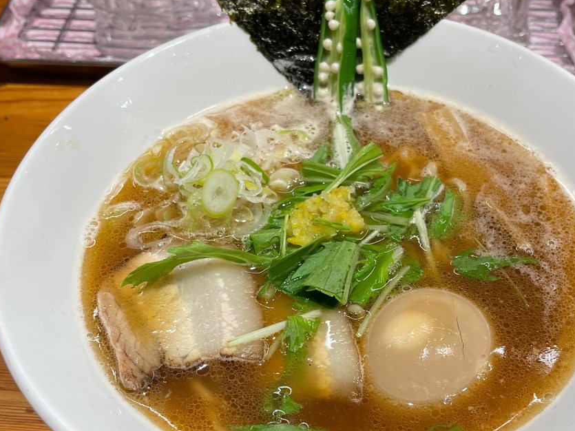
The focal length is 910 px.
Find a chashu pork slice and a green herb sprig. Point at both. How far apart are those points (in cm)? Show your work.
Chashu pork slice: pixel (178, 316), depth: about 31.7 cm
Green herb sprig: pixel (485, 264), depth: about 33.4 cm
Difference across the image: about 11.2 cm
Depth difference = 33.4 - 31.7 = 1.7 cm
Total distance = sqrt(difference across the image^2 + depth difference^2) = sqrt(11.2^2 + 1.7^2) = 11.3 cm
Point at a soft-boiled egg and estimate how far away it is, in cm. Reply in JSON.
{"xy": [427, 344], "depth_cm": 30.8}
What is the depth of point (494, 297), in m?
0.324
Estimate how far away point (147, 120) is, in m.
0.369
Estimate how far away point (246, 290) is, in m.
0.322
